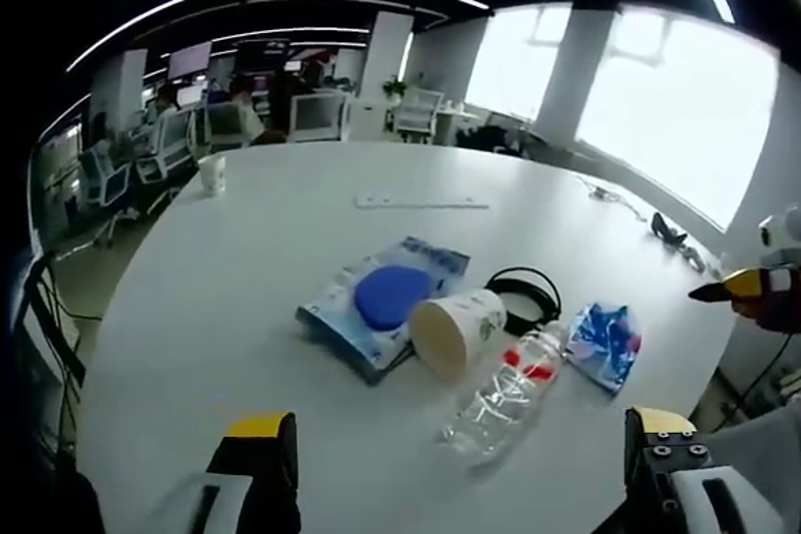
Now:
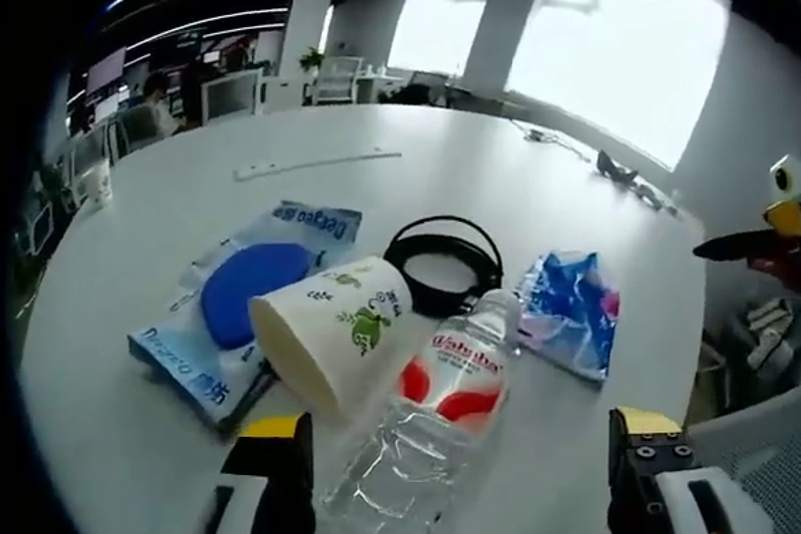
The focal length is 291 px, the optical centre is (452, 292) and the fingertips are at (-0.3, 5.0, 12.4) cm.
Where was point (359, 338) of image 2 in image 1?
[481, 334]
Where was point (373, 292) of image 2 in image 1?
[490, 309]
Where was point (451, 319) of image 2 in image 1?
[528, 333]
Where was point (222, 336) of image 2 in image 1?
[376, 321]
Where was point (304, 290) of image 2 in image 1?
[453, 302]
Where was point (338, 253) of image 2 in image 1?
[454, 283]
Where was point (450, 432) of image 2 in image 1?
[525, 394]
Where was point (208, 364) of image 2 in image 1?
[364, 337]
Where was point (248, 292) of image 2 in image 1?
[393, 297]
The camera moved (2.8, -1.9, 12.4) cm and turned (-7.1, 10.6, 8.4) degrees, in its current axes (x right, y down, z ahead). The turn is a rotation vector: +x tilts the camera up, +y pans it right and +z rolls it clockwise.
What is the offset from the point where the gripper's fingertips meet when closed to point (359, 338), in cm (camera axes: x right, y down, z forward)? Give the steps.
In image 1: (481, 334)
Lens distortion: too large to triangulate
Depth by eye ≈ 13.6 cm
Right of the camera ≈ -4.5 cm
Down from the camera ≈ 2.3 cm
Offset = (right, down, depth) - fingertips = (-4.5, 2.3, 13.6) - (-0.3, 5.0, 12.4) = (-4.2, -2.7, 1.2) cm
Would the fingertips close on that exact spot? no
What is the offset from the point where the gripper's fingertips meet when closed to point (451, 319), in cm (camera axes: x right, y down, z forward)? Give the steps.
In image 1: (528, 333)
Lens distortion: small
With the camera's turn undone = (528, 333) rotated by (7.1, -10.6, -8.4) degrees = (475, 289)
Parallax in y = 289 - 319 = -30 px
Pixels from centre = 289 - 292 = -3 px
Depth = (focal length * move down - pixels from centre * move ahead) / parallax = (291 * (-1.9) - (-3) * 12.4) / (-30) = (-552.9 - (-37.2)) / (-30) = -515.7 / (-30) = 17.2 cm
Right of the camera = (x - centre x) * depth / focal length = (451 - 452) * 17.2 / 291 = -0.1 cm
Down from the camera = (y - centre y) * depth / focal length = (319 - 292) * 17.2 / 291 = 1.6 cm
Offset = (right, down, depth) - fingertips = (-0.1, 1.6, 17.2) - (-0.3, 5.0, 12.4) = (0.2, -3.4, 4.8) cm
Would the fingertips close on that exact spot? no
